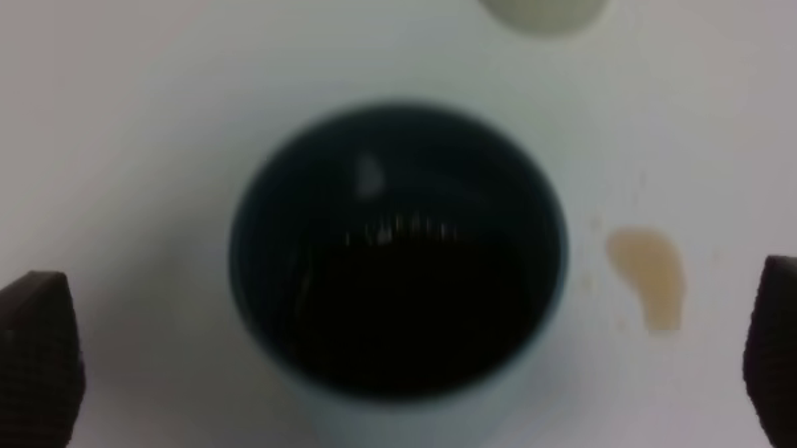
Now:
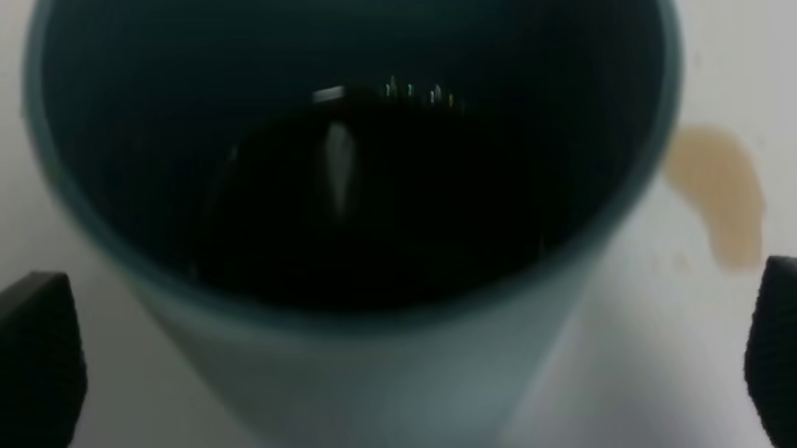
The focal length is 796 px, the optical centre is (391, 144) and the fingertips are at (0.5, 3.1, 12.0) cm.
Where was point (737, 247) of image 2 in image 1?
[664, 318]
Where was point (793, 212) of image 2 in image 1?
[706, 294]
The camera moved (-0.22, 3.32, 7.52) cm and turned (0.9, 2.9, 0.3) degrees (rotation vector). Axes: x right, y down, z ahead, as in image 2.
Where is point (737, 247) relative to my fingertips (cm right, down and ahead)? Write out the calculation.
Match in image 1: (664, 318)
Lens distortion: small
With the camera's turn undone = (664, 318) rotated by (-0.9, -2.9, -0.3) degrees = (621, 327)
Shift in x = 621 - 737 = -116 px
Pixels from centre = 621 - 391 = 230 px
Depth = (focal length * move right - pixels from centre * move ahead) / shift = (796 * (-0.22) - 230 * 7.52) / (-116) = (-175.12 - 1729.6) / (-116) = -1904.72 / (-116) = 16.4 cm
Right of the camera = (x - centre x) * depth / focal length = (737 - 391) * 16.4 / 796 = 7.1 cm
Down from the camera = (y - centre y) * depth / focal length = (247 - 144) * 16.4 / 796 = 2.1 cm
Offset = (right, down, depth) - fingertips = (7.1, 2.1, 16.4) - (0.5, 3.1, 12.0) = (6.6, -1.0, 4.4) cm
If I closed now, would that point be between the fingertips? no
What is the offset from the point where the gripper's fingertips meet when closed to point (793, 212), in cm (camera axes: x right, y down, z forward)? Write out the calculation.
Match in image 1: (706, 294)
Lens distortion: small
With the camera's turn undone = (706, 294) rotated by (-0.9, -2.9, -0.3) degrees = (662, 303)
Shift in x = 662 - 793 = -131 px
Pixels from centre = 662 - 391 = 271 px
Depth = (focal length * move right - pixels from centre * move ahead) / shift = (796 * (-0.22) - 271 * 7.52) / (-131) = (-175.12 - 2037.92) / (-131) = -2213.04 / (-131) = 16.9 cm
Right of the camera = (x - centre x) * depth / focal length = (793 - 391) * 16.9 / 796 = 8.5 cm
Down from the camera = (y - centre y) * depth / focal length = (212 - 144) * 16.9 / 796 = 1.4 cm
Offset = (right, down, depth) - fingertips = (8.5, 1.4, 16.9) - (0.5, 3.1, 12.0) = (8.0, -1.7, 4.9) cm
If I closed now, would that point be between the fingertips? no
